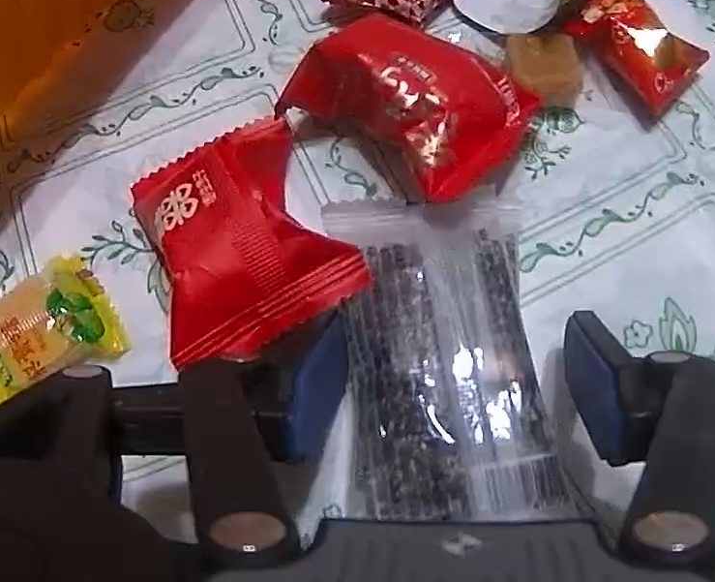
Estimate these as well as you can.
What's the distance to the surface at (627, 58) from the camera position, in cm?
~18.8 cm
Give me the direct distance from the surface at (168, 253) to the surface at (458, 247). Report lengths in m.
~0.066 m
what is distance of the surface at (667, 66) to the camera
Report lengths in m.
~0.186 m
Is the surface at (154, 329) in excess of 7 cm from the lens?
Yep
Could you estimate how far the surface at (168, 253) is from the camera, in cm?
~16.0 cm
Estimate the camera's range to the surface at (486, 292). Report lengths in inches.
~6.3 in
